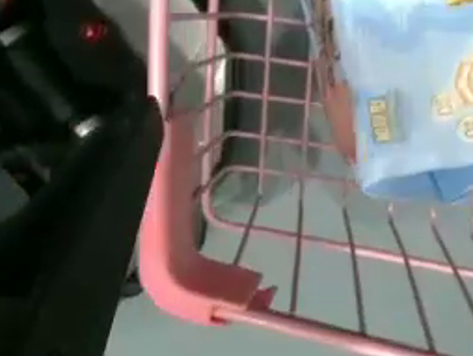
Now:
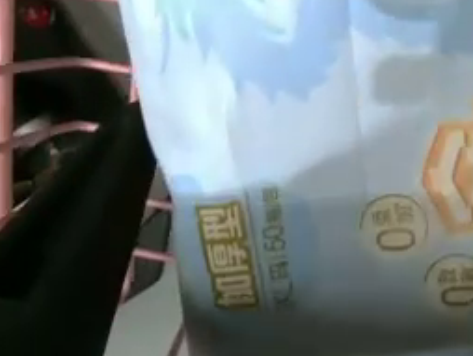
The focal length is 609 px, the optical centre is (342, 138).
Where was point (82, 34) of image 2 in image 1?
[131, 43]
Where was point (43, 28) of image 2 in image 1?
[96, 41]
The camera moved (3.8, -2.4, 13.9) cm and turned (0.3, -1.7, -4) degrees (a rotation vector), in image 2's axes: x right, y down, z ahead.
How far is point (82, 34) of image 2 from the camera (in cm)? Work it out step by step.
Same point in image 1: (131, 43)
Lens distortion: small
With the camera's turn undone = (131, 43) rotated by (-0.3, 1.7, 4) degrees = (158, 33)
Disparity in x = 158 - 82 = 76 px
Pixels from centre = 158 - 342 = -184 px
Depth = (focal length * move right - pixels from centre * move ahead) / disparity = (609 * 3.8 - (-184) * 13.9) / 76 = (2314.2 - (-2557.6)) / 76 = 4871.8 / 76 = 64.1 cm
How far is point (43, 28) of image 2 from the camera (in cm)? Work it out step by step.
Same point in image 1: (96, 41)
Lens distortion: small
With the camera's turn undone = (96, 41) rotated by (-0.3, 1.7, 4) degrees = (124, 29)
Disparity in x = 124 - 43 = 81 px
Pixels from centre = 124 - 342 = -218 px
Depth = (focal length * move right - pixels from centre * move ahead) / disparity = (609 * 3.8 - (-218) * 13.9) / 81 = (2314.2 - (-3030.2)) / 81 = 5344.4 / 81 = 66.0 cm
